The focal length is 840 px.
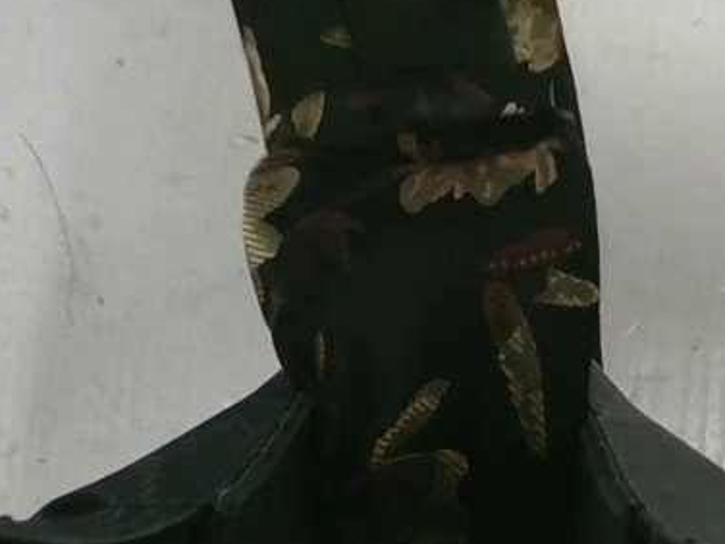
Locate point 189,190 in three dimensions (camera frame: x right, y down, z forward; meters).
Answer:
(-0.034, -0.017, 0.175)

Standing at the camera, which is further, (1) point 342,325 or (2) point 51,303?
(2) point 51,303

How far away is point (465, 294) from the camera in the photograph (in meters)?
0.103

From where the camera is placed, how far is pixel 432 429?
102 mm

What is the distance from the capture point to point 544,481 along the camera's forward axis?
10.1 centimetres

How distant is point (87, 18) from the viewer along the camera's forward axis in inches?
7.28

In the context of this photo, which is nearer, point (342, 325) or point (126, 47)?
point (342, 325)

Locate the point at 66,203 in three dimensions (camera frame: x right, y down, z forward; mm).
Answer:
(-59, -14, 179)

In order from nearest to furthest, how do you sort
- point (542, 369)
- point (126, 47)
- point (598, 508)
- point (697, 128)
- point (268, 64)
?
1. point (598, 508)
2. point (542, 369)
3. point (268, 64)
4. point (697, 128)
5. point (126, 47)

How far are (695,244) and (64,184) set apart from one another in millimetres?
127

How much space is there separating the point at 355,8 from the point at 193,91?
2.40 inches

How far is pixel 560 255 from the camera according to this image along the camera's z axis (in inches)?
4.05

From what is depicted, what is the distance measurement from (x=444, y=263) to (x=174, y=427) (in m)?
0.085

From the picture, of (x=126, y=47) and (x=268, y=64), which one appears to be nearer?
(x=268, y=64)

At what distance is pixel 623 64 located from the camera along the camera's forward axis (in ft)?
0.537

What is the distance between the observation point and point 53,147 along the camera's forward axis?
0.181 m

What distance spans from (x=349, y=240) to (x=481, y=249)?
16 millimetres

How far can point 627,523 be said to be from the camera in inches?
2.66

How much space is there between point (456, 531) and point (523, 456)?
0.013 metres

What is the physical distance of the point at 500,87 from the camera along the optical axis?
123 millimetres

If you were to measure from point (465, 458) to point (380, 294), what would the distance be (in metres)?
0.023

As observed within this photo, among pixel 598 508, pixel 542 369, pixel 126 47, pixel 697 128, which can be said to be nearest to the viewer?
pixel 598 508

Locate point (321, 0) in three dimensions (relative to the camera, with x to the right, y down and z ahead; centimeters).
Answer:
(-0.6, -4.1, 12.8)
